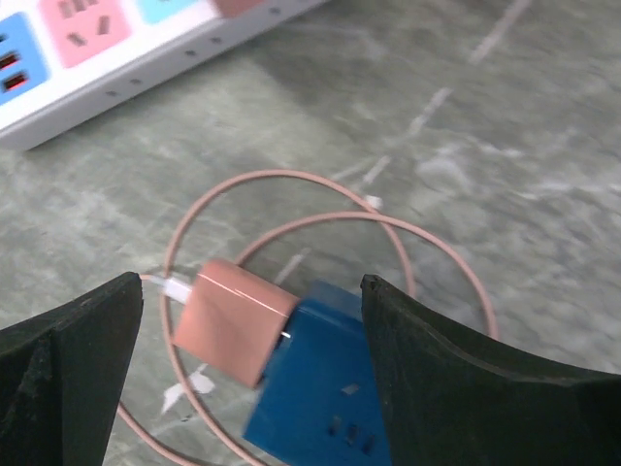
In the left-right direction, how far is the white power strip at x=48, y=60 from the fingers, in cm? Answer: Left 9.2 centimetres
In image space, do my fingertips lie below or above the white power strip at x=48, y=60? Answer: Below
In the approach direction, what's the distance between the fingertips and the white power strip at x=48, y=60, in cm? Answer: 9.5 centimetres
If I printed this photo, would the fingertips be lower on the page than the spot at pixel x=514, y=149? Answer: Yes
